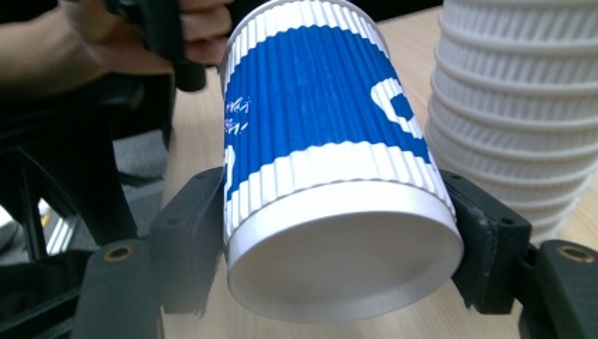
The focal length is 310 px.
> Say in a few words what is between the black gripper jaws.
a blue and white paper cup
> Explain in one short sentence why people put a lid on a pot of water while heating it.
A lid traps heat, so the water boils sooner.
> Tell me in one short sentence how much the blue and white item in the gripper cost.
I can't tell its price from the photo.
> For the cup at (x=332, y=175) and point (x=105, y=47), which is farther from the camera? Tell me briefly.
Point (x=105, y=47) is more distant.
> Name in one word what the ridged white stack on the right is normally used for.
Drinking
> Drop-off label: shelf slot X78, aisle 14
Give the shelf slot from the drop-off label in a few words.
shelf slot X78
> Estimate how far from the lens point (x=498, y=175) is. Measure in meters. Tell me briefly.
It's roughly 0.137 metres from the lens.
